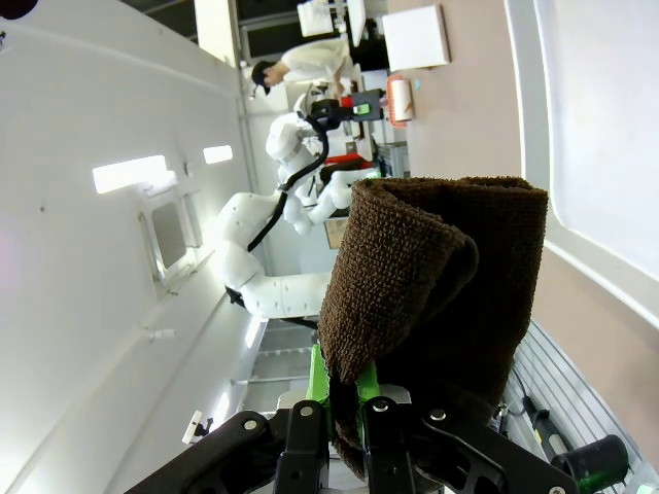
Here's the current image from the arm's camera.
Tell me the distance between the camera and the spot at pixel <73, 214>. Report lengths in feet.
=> around 6 feet
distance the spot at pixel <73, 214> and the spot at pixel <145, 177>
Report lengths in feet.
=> around 3 feet
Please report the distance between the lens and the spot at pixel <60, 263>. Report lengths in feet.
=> around 6 feet
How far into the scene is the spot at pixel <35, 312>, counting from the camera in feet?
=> around 5 feet
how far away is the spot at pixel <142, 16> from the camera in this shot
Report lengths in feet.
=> around 9 feet
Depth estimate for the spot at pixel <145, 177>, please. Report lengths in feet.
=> around 9 feet
